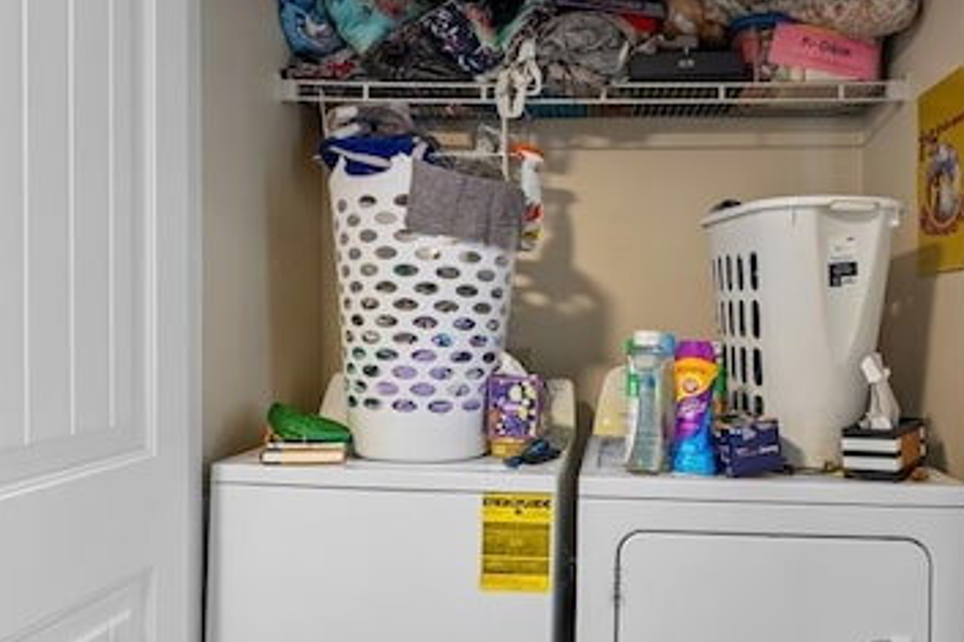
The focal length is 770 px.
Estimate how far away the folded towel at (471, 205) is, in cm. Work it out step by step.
Opposite edges: (406, 196), (524, 218)
Real size ≈ 21.4 cm
Apparent size = √((524 - 406)² + (218 - 196)²) = 120 px
Distance = focal length × real size / apparent size = 770 × 21.4 / 120 = 137.3 cm
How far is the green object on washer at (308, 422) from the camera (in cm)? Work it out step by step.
Opposite edges: (266, 419), (350, 436)
Real size ≈ 16.2 cm
Apparent size = √((350 - 266)² + (436 - 419)²) = 86 px
Distance = focal length × real size / apparent size = 770 × 16.2 / 86 = 145.0 cm
